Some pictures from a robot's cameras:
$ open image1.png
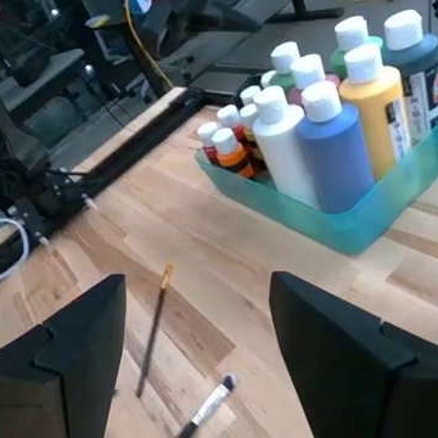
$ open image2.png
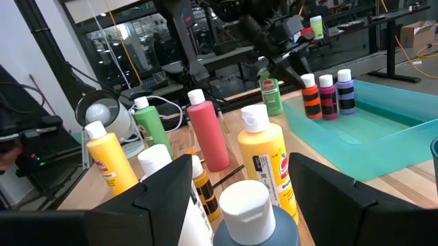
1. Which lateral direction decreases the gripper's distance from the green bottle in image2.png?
left
